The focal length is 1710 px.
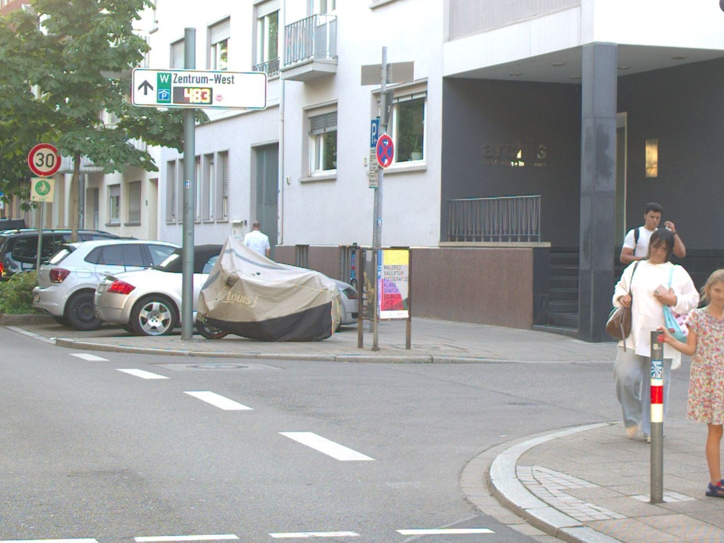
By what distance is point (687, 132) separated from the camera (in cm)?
2605

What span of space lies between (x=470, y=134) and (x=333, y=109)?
6.88 meters

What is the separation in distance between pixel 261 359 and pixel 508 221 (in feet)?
23.8

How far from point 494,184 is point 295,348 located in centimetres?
795

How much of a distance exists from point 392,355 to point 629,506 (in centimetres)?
1112

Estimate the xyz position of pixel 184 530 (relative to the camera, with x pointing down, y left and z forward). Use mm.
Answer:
(1314, 909, 8747)

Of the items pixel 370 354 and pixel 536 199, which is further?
pixel 536 199

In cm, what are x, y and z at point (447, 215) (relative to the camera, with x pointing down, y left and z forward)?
(-92, -143, 2850)

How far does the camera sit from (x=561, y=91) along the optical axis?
28.7 meters

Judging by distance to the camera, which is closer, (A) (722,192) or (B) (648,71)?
(A) (722,192)

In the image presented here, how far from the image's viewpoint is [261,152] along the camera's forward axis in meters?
39.7

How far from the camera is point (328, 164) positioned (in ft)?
116

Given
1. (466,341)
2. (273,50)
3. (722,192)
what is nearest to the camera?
(466,341)

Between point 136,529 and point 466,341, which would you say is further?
point 466,341

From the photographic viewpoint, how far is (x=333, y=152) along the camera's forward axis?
35.3m

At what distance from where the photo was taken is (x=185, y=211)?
4731 centimetres

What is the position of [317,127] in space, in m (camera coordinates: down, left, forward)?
(-2.98, 0.92, 35.44)

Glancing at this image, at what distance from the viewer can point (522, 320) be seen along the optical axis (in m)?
25.6

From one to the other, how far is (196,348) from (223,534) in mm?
13104

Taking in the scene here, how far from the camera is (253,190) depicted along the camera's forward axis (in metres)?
40.5

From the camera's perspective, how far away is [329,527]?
29.1ft

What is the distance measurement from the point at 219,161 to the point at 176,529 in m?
35.3

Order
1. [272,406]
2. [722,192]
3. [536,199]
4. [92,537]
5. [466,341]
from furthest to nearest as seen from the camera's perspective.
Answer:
[536,199] → [722,192] → [466,341] → [272,406] → [92,537]
